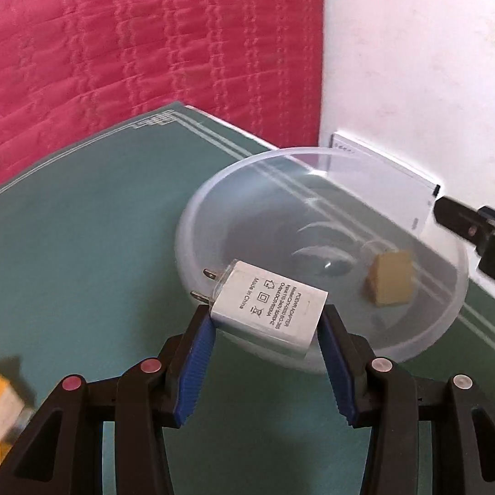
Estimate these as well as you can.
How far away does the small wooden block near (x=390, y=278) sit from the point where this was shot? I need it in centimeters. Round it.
18 cm

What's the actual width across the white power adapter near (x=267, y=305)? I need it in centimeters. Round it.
3 cm

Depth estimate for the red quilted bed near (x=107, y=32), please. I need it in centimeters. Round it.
36 cm

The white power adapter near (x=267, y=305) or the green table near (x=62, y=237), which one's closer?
The white power adapter

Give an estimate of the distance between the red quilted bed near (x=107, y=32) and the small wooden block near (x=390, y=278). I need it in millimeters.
598 mm

